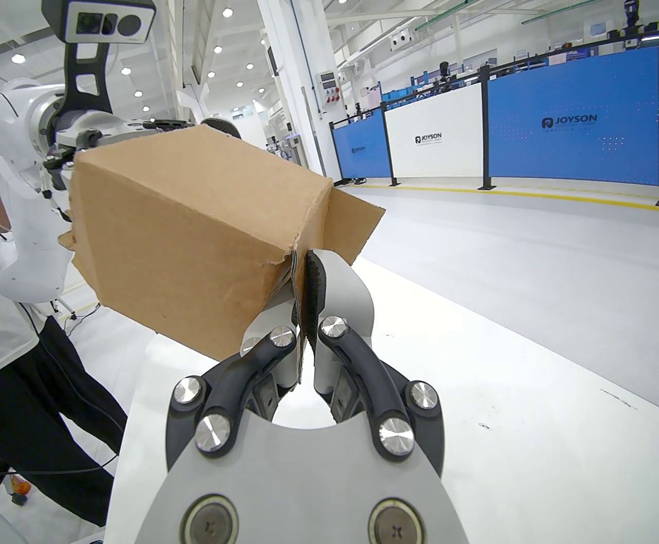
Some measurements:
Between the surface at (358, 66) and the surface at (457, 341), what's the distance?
about 625.0 cm

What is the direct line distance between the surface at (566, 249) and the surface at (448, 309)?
about 182.7 cm

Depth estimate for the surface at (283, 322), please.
about 9.0 cm

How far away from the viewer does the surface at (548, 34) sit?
about 284.5 cm

